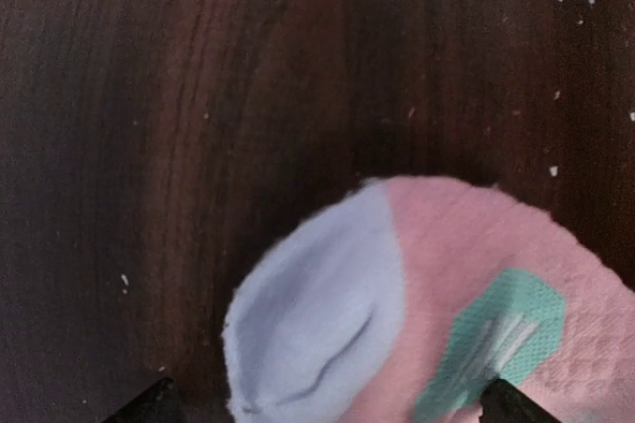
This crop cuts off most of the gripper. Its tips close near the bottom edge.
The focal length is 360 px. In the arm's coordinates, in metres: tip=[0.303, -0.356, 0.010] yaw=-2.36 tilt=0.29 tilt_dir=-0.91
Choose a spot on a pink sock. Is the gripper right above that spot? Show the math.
Pink sock: pixel (371, 327)
Where the gripper would land: (334, 405)
Error right in the picture: about 0.008 m
Error up in the picture: about 0.030 m
Picture right, in the arm's axes = (cos(yaw), sin(yaw)) = (cos(-2.36), sin(-2.36)) = (-0.710, -0.704)
Picture up, in the arm's axes = (-sin(yaw), cos(yaw)) = (0.704, -0.710)
Move = error right * picture right + error up * picture up = 0.008 * (-0.710, -0.704) + 0.030 * (0.704, -0.710) = (0.015, -0.027) m
Goal = tip + move = (0.303, -0.356) + (0.015, -0.027) = (0.318, -0.383) m
Length of the move = sqrt(0.015^2 + (-0.027)^2) = 0.031 m
Lined up (within 0.02 m)? 0.031 >= 0.02, so no
